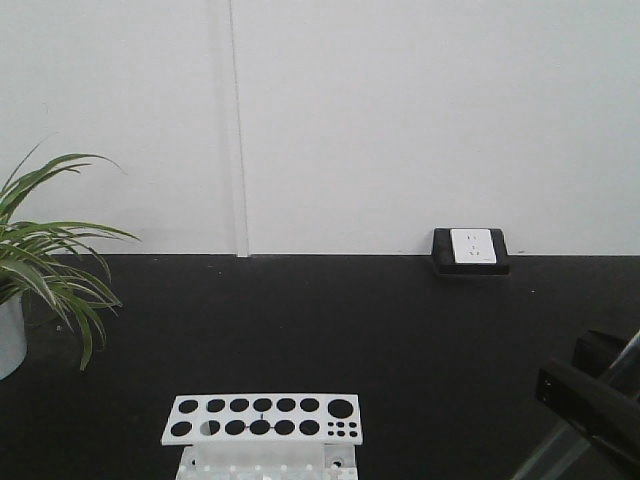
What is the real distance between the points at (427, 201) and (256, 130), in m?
0.391
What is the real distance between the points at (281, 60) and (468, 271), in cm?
56.9
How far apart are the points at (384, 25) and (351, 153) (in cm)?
25.1
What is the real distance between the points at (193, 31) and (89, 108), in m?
0.268
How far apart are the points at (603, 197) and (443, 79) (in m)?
0.440
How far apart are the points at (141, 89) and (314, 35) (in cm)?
36.2
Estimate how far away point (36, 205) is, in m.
1.092
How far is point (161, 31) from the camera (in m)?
0.948
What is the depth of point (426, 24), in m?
0.935
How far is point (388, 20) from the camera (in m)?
0.930
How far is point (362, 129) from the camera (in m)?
1.012
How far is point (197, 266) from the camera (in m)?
1.101
